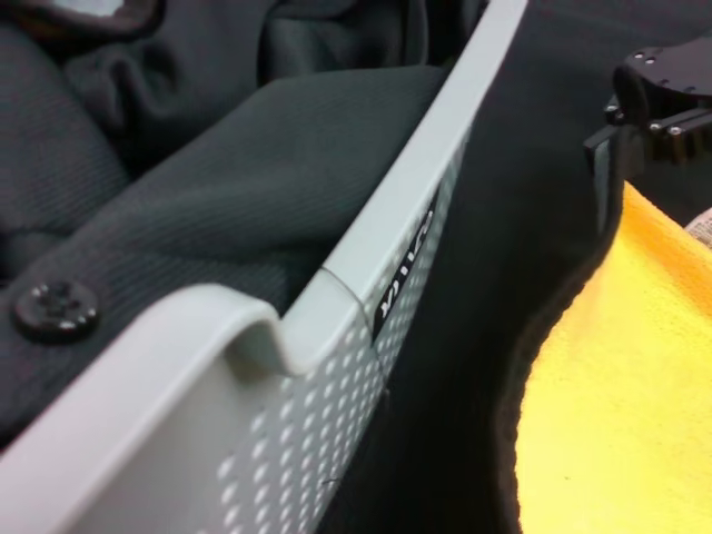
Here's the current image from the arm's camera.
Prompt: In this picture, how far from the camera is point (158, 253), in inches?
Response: The camera is 4.2 inches from point (158, 253).

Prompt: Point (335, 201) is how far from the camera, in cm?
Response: 14.0 centimeters, roughly.

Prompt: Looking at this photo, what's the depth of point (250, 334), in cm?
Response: Roughly 9.0 centimeters from the viewpoint.

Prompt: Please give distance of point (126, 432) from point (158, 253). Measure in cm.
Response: roughly 4.6 centimeters

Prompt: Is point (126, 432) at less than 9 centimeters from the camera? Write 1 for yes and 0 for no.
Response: 1

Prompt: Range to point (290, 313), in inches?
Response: It's roughly 4.8 inches from the lens.

